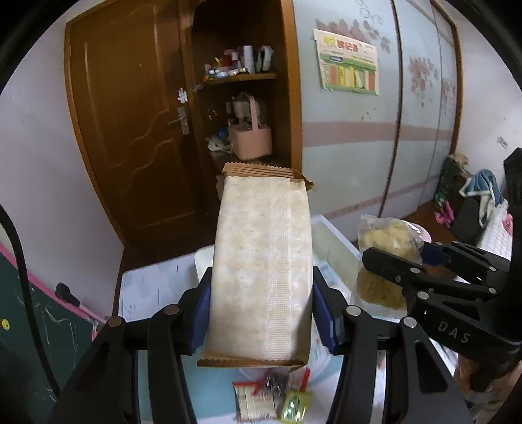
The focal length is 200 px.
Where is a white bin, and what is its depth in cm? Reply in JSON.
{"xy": [330, 235], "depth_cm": 45.1}
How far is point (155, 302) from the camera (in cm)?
41.6
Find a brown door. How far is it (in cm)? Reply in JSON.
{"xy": [130, 130], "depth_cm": 101.9}
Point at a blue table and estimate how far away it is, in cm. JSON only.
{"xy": [153, 287], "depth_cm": 45.3}
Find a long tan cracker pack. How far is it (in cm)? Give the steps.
Pixel: (261, 261)
Edges: (212, 263), (312, 275)
Size in pixels = √((312 − 212)² + (275 − 263)²) = 101 px
Real size ≈ 5.3 cm
Depth = focal length × real size / size in pixels = 200 × 5.3 / 101 = 10.5 cm
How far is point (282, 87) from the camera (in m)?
0.665
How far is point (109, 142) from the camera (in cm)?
99.5
